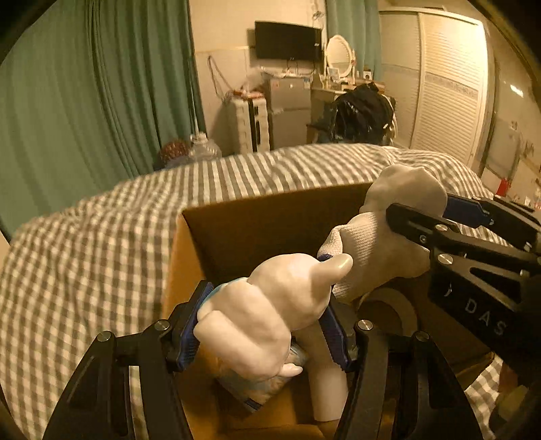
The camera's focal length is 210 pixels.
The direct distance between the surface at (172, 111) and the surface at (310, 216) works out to 211 cm.
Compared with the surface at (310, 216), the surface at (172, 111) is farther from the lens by 149 cm.
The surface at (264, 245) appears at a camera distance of 20 cm.
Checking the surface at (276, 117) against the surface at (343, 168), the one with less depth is the surface at (343, 168).
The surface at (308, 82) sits 148 cm from the camera.
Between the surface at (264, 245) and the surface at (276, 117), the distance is 171 cm.
